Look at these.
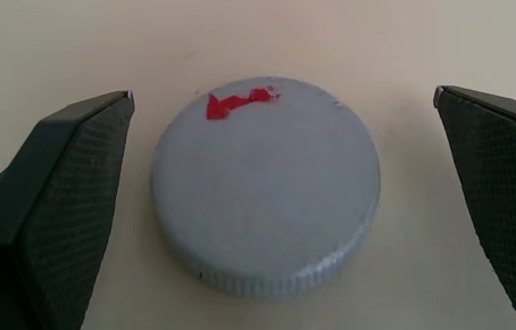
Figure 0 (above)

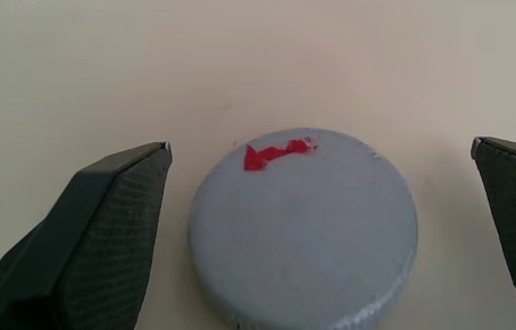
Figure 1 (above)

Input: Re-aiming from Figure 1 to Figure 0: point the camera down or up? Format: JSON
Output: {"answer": "down"}
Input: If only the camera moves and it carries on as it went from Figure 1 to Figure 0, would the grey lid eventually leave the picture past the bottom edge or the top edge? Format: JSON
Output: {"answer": "the top edge"}
